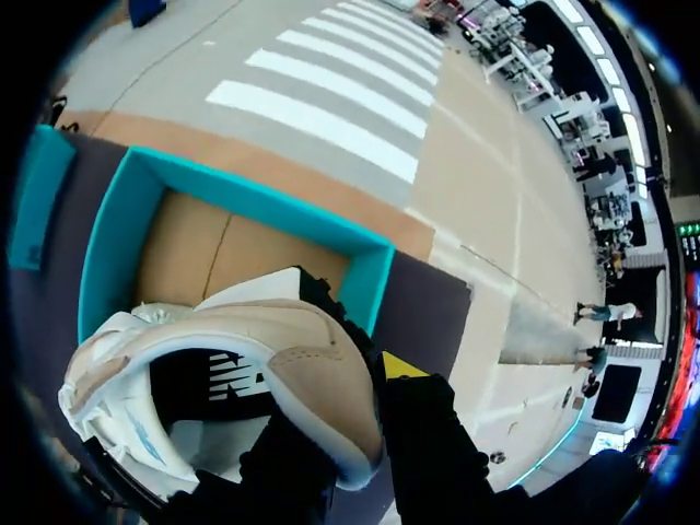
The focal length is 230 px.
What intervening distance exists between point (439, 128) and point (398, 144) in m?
0.524

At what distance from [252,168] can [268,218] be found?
0.410 ft

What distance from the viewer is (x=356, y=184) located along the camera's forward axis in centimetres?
123.9

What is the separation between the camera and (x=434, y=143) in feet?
4.966

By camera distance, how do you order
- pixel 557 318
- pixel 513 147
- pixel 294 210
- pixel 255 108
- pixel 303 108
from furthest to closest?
pixel 557 318, pixel 513 147, pixel 303 108, pixel 255 108, pixel 294 210

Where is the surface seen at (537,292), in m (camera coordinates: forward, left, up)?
(2.067, -1.944, -0.264)

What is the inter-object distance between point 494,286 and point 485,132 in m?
1.556

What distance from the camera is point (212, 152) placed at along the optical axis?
0.998 feet

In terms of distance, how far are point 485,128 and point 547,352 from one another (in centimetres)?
293.1

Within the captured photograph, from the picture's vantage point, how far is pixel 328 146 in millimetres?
1175

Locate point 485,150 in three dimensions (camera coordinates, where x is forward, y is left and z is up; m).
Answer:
(1.792, -1.154, 1.146)

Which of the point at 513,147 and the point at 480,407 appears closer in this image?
the point at 480,407

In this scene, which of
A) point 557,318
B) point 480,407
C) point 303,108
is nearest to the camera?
point 303,108

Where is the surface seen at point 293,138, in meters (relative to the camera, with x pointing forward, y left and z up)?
(1.091, 0.399, 0.729)

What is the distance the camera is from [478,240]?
1.635 meters

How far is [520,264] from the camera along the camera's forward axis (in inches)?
74.72

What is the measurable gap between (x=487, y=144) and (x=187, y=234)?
8.037ft

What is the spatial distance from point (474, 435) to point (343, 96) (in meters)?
3.017

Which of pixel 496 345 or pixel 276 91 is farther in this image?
pixel 496 345

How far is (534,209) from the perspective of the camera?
2.130 m

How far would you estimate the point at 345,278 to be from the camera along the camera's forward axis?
37.4 cm

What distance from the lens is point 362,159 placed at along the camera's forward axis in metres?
1.256
